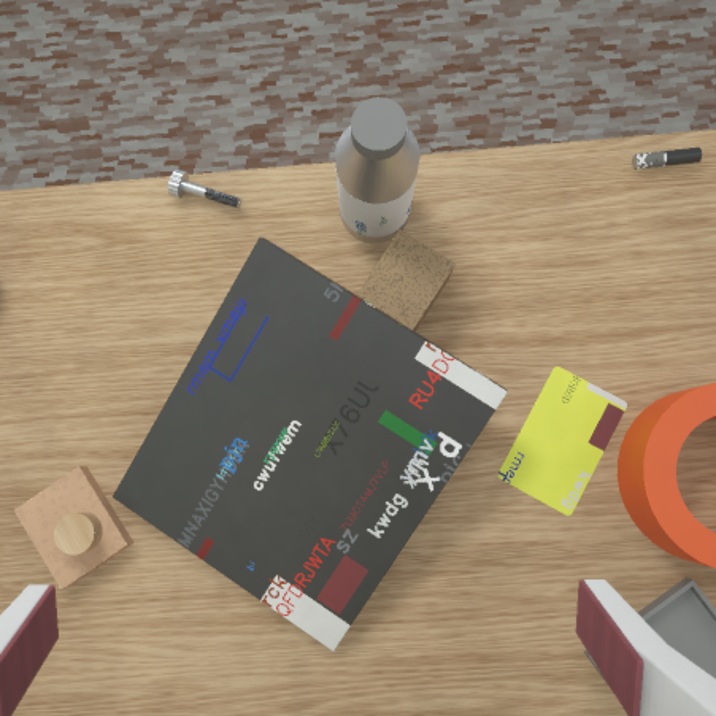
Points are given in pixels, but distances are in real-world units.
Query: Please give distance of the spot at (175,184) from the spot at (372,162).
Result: 171 mm.
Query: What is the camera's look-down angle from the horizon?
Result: 82°.
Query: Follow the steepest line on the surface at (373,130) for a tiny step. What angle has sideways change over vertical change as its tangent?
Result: 90°.
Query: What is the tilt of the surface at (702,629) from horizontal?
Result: 0°.
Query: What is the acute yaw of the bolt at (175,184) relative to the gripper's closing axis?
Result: 20°.
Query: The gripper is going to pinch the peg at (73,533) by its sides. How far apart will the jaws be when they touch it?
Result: 26 mm.
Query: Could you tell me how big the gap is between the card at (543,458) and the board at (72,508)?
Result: 250 mm.
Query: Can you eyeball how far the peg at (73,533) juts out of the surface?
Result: 16 mm.
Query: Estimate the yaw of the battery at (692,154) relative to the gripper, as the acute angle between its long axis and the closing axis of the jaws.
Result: 5°.
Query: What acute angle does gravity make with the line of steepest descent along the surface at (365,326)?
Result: 74°.
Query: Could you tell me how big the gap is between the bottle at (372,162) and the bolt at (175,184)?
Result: 69 mm.
